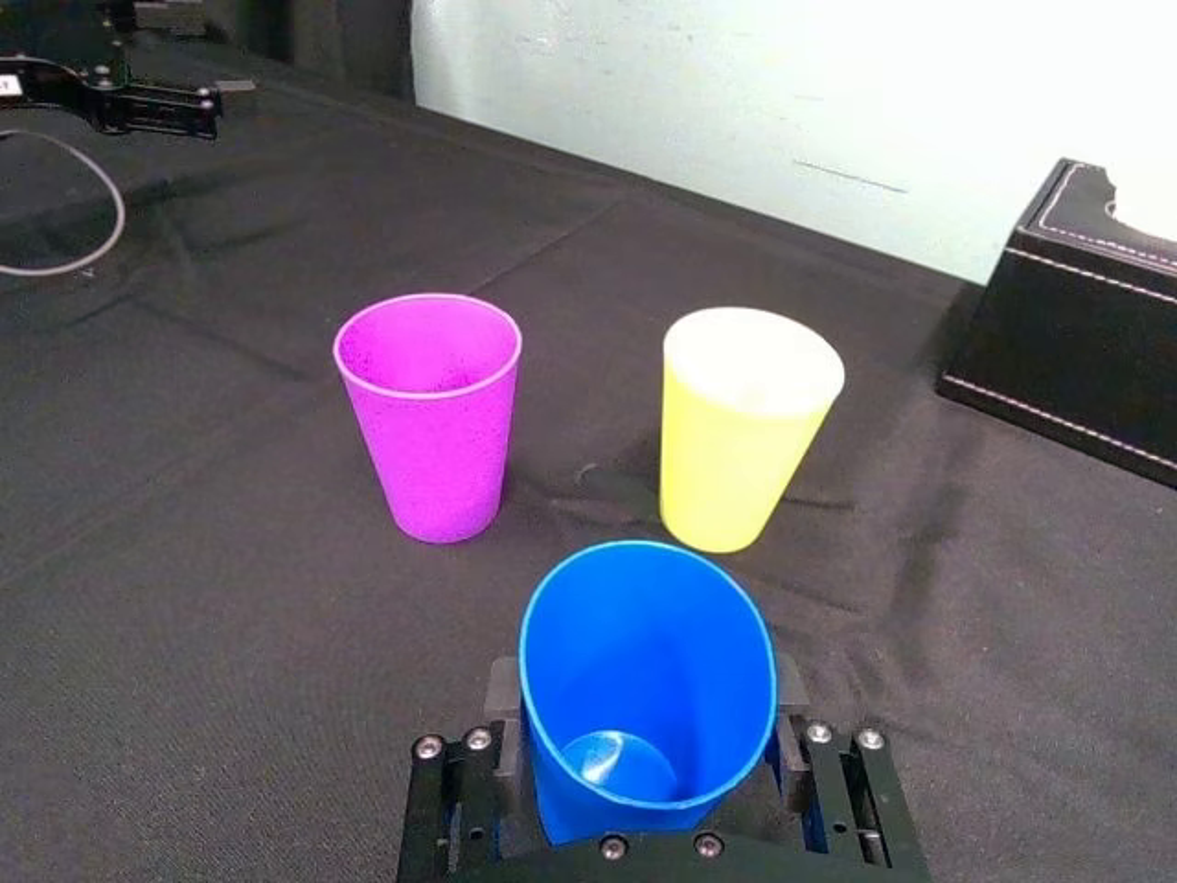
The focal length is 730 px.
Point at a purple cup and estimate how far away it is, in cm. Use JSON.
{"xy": [427, 363], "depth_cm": 28.5}
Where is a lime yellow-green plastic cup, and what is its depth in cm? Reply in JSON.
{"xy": [754, 381], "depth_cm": 28.8}
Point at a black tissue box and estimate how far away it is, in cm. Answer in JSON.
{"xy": [1063, 354], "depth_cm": 34.0}
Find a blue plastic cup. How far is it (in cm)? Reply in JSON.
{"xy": [648, 670], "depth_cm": 19.5}
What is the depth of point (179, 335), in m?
0.382
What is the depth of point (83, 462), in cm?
30.9
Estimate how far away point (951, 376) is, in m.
0.379
